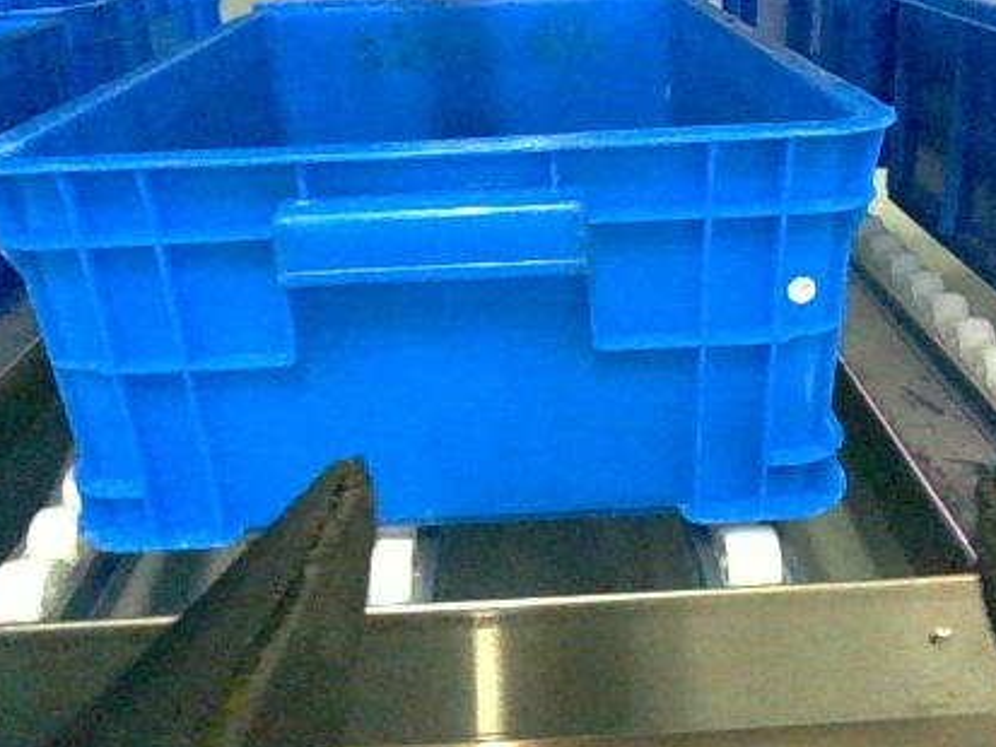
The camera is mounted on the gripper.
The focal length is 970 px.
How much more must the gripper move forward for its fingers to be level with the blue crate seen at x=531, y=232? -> 8.4 inches or so.
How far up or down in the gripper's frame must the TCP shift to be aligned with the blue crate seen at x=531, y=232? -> Go 2.4 inches down.
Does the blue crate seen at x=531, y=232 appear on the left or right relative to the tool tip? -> Left, as far as I can tell.
